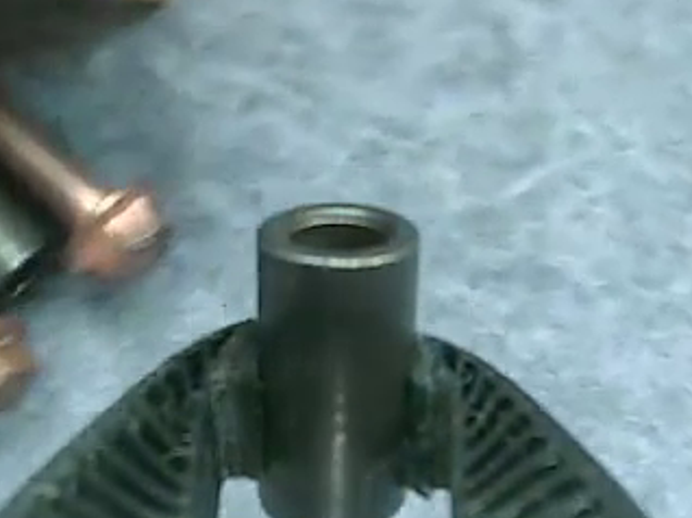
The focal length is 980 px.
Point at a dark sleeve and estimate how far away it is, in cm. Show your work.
Position in the image: (334, 288)
Opposite edges: (260, 370), (412, 370)
Apparent span = 412 - 260 = 152 px
True span ≈ 1.7 cm
Distance = focal length · true span / apparent span = 980 · 1.7 / 152 = 11.0 cm
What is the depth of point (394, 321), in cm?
10.8
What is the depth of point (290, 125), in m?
0.18
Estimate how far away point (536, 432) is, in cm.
10.4
